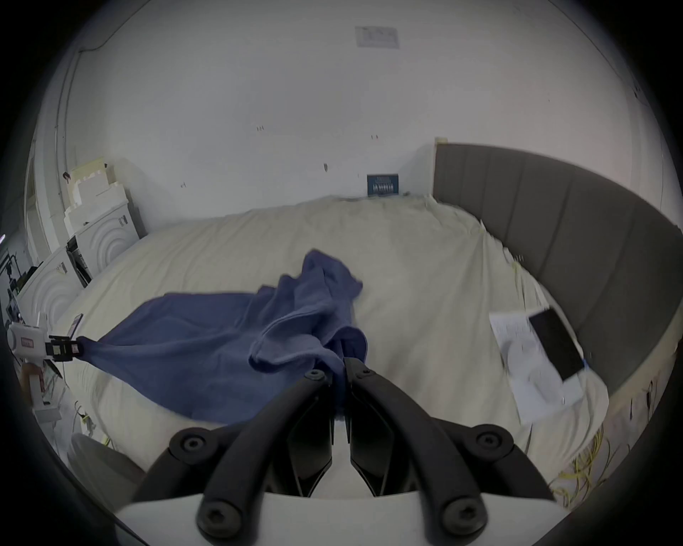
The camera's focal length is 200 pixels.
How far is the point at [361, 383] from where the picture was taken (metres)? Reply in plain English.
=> From the lens, the point at [361, 383] is about 0.076 metres away.
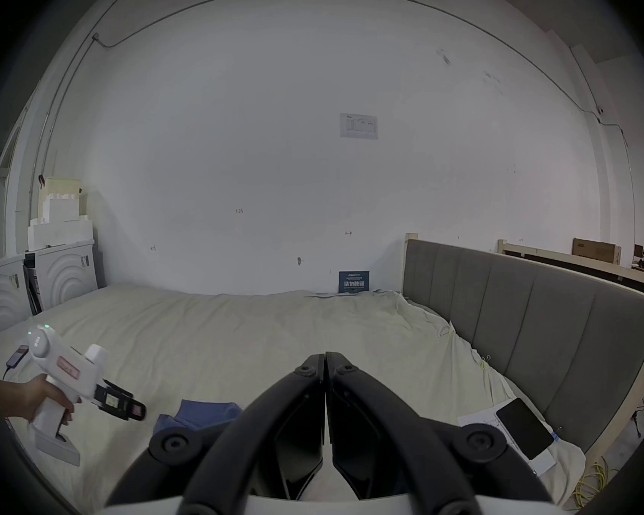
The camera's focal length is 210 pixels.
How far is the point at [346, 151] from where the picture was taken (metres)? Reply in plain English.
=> From the lens, the point at [346, 151] is about 1.119 metres away.
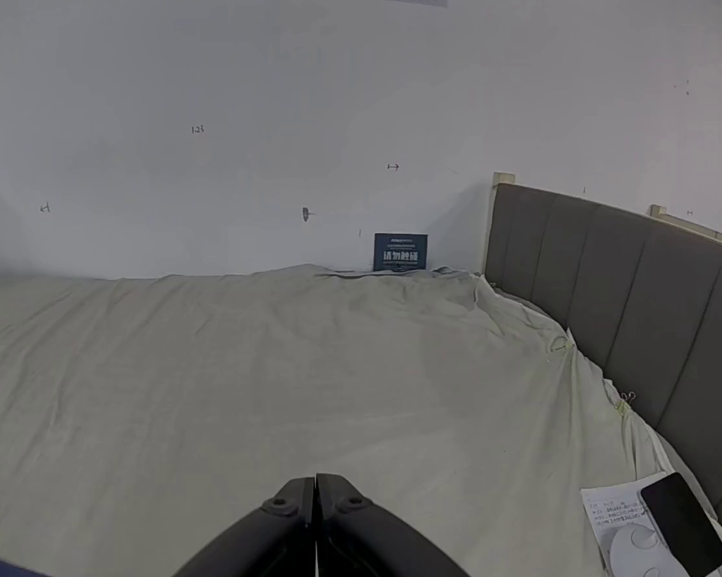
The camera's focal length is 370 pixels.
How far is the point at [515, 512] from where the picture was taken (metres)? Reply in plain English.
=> From the lens, the point at [515, 512] is about 0.341 metres away.
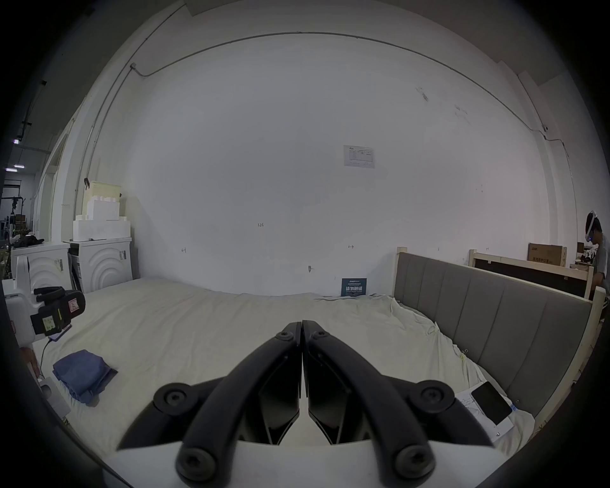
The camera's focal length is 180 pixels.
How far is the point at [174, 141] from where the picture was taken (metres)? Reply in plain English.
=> From the lens, the point at [174, 141] is about 1.147 metres away.
